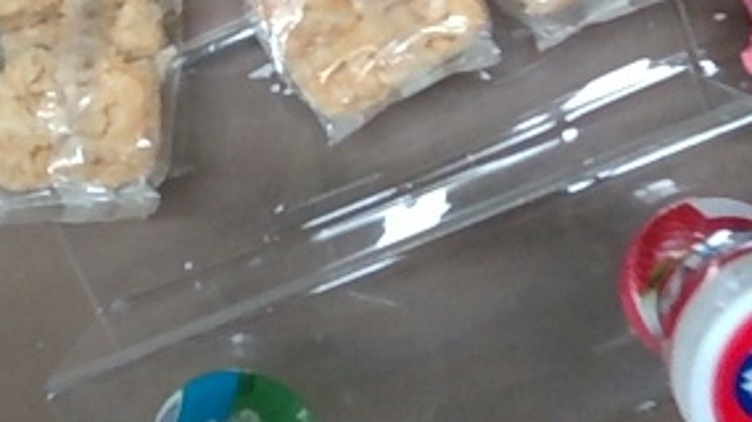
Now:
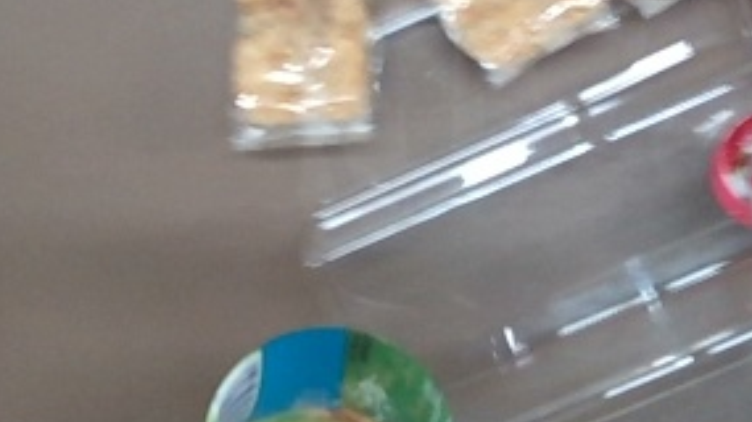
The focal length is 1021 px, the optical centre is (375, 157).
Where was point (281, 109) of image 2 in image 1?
[32, 169]
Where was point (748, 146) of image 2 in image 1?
[665, 258]
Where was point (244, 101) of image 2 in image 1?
out of view
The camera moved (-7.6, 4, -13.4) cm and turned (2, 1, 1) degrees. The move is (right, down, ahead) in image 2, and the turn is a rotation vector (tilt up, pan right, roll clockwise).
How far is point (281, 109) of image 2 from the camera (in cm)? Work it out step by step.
Match in image 1: (32, 169)
Lens distortion: small
Without the rotation = (32, 169) rotated by (-2, -1, -1) degrees = (12, 211)
Shift in x = 12 − 281 = -269 px
Pixels from centre = 12 − 375 = -363 px
Depth = (focal length × move right − pixels from centre × move ahead) ÷ shift = (1021 × (-7.6) − (-363) × (-13.4)) ÷ (-269) = (-7759.6 − 4864.2) ÷ (-269) = -12623.8 ÷ (-269) = 46.9 cm
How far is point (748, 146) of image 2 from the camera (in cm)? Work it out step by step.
Match in image 1: (665, 258)
Lens distortion: small
Without the rotation = (665, 258) rotated by (-2, -1, -1) degrees = (649, 289)
Shift in y = 289 − 146 = 143 px
Pixels from centre = 289 − 157 = 132 px
Depth = (focal length × move down − pixels from centre × move ahead) ÷ shift = (1021 × 4 − 132 × (-13.4)) ÷ 143 = (4084 − (-1768.8)) ÷ 143 = 5852.8 ÷ 143 = 40.9 cm
